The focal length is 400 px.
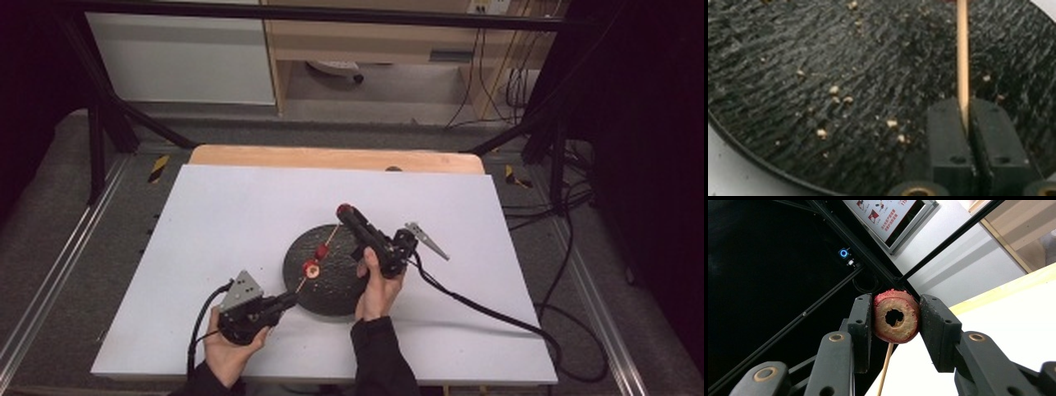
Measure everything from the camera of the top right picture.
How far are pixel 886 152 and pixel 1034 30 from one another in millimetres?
137

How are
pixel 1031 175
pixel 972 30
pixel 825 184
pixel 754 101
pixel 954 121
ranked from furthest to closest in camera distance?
pixel 972 30, pixel 754 101, pixel 825 184, pixel 954 121, pixel 1031 175

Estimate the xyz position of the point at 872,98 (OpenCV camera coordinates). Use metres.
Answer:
(-0.004, 0.000, 0.200)

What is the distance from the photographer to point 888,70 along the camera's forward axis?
0.217m

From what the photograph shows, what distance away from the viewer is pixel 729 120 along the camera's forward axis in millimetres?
166

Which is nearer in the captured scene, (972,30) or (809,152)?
(809,152)

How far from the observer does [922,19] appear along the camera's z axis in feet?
0.838

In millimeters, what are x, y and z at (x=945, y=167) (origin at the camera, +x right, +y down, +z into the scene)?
(13, 14, 77)

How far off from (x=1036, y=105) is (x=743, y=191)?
0.478 feet

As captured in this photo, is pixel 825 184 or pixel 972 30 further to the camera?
pixel 972 30

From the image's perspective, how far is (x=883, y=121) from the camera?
189 mm

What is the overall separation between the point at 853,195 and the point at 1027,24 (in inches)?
6.64

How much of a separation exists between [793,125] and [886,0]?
0.399ft

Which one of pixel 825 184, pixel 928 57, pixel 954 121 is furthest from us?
pixel 928 57

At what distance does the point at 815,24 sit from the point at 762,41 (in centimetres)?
3.4

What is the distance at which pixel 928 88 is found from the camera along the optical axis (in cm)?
21.0

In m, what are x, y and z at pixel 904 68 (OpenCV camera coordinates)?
(0.013, -0.016, 0.220)

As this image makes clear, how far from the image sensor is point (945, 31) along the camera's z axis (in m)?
0.249

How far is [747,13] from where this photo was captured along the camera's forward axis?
22.4 centimetres

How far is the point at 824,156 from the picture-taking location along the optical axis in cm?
16.4

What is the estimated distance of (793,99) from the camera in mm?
189

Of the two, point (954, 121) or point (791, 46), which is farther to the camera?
point (791, 46)

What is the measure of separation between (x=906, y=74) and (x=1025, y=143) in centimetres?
7.4
